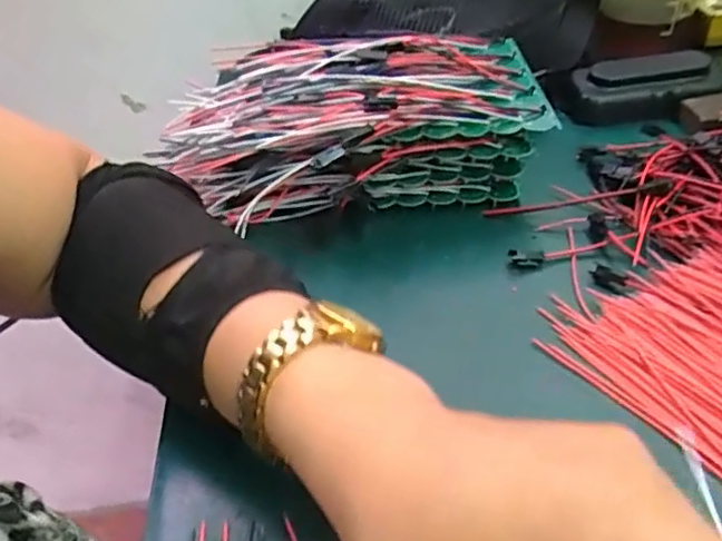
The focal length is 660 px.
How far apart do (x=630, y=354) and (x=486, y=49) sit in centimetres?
22.3

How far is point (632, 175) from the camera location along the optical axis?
0.375 m

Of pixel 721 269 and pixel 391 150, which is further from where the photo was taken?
pixel 391 150

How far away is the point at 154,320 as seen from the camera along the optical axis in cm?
25.8

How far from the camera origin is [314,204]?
1.304 ft

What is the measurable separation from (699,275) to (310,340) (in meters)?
0.204

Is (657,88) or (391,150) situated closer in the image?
(391,150)

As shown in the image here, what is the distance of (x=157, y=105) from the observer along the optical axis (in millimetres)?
629

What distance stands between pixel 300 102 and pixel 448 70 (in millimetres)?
90

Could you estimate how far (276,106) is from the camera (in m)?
0.384

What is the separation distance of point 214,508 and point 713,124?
0.364 meters

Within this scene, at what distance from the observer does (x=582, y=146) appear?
0.427m

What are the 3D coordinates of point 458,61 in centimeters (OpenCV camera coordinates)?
(5.9, -12.6, 39.9)

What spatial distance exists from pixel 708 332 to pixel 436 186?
16.7cm

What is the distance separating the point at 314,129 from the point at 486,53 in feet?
0.428

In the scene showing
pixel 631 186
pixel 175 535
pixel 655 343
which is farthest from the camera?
pixel 631 186

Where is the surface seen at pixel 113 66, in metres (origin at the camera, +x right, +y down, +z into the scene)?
(-0.226, -0.186, 0.605)

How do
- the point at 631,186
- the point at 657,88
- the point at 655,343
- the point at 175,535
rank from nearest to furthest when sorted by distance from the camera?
the point at 175,535 → the point at 655,343 → the point at 631,186 → the point at 657,88

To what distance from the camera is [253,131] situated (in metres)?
0.367

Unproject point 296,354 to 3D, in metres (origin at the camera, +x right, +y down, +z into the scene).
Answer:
(-0.021, 0.027, 0.216)

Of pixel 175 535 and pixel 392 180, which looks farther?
pixel 392 180

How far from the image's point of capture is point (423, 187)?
39.5 centimetres

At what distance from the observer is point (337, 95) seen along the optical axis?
37.4 centimetres
